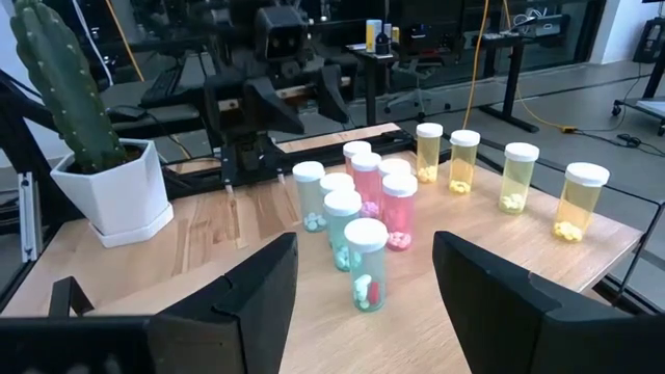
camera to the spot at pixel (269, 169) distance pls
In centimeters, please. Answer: 71.0 cm
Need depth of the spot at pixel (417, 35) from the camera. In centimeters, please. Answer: 229.1 cm
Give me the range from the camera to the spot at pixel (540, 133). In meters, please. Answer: 2.853 m
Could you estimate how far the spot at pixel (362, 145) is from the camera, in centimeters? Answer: 33.1 cm
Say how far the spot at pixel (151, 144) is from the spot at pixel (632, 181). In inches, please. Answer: 105.7 in
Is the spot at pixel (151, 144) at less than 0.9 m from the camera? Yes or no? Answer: Yes
